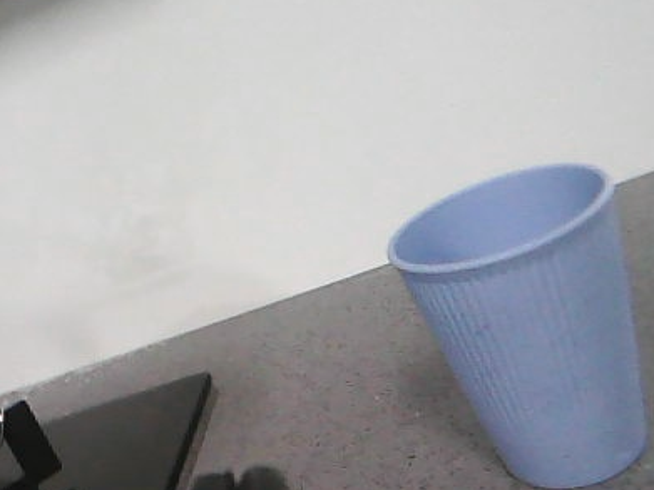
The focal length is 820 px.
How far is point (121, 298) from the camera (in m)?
0.64
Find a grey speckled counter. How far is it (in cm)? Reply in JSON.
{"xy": [407, 410], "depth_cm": 41.9}
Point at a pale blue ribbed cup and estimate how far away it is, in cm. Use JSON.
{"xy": [532, 326], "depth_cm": 28.1}
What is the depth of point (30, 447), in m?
0.47
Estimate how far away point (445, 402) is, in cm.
41.2
